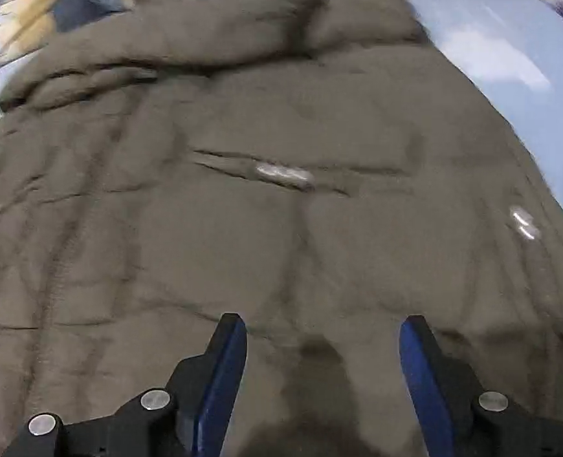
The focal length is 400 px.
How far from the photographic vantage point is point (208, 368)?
0.09 metres

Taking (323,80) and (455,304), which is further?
(323,80)

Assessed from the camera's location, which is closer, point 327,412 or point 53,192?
point 327,412

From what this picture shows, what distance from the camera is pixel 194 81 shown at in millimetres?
314

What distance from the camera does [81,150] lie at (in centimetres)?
27.5

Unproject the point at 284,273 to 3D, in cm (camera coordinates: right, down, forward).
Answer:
(0.1, 2.0, 17.7)

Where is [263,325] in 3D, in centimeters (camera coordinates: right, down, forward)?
(-0.8, 4.1, 16.5)

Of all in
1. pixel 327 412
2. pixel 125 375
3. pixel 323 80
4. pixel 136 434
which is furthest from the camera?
pixel 323 80

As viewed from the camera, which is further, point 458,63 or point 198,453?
point 458,63

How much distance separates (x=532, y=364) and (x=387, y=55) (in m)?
0.25

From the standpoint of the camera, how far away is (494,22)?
38.5cm

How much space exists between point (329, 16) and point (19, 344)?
0.36 meters

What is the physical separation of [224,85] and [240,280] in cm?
18.3

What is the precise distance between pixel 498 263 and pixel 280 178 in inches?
4.71

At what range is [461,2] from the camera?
44.0 centimetres

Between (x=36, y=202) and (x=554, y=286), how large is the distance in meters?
0.31

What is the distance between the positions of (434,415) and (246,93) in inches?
10.12

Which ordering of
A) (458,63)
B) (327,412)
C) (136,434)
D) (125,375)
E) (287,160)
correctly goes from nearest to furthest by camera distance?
(136,434), (327,412), (125,375), (287,160), (458,63)

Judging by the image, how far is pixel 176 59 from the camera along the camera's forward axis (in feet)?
1.02

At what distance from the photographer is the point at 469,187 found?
17.7cm

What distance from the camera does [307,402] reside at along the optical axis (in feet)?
0.45

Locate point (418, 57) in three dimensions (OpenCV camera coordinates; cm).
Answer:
(10.3, -13.2, 27.2)

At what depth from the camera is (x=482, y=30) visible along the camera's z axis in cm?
37.2
